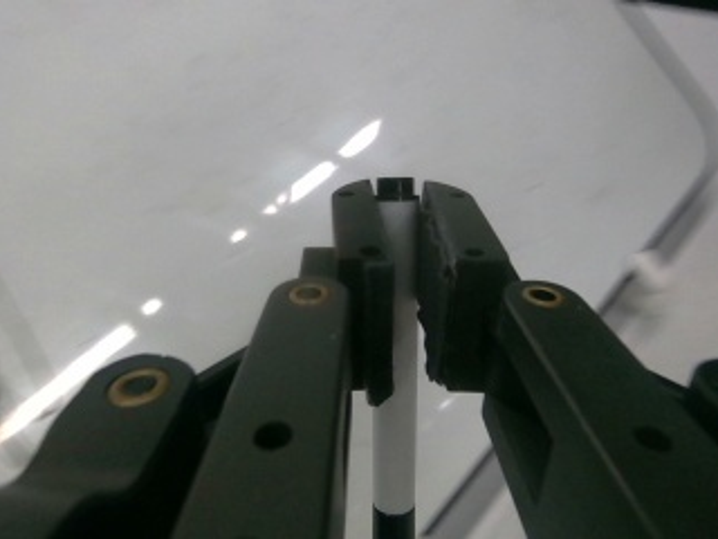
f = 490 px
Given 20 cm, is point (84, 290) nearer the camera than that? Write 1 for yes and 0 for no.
1
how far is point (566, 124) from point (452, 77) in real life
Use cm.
Around 6.4 cm.
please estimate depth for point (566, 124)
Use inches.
9.4 in or so.
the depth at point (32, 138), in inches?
Looks like 6.7 in.
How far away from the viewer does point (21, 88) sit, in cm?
Approximately 17.1 cm.
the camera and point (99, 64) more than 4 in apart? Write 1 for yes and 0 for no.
1
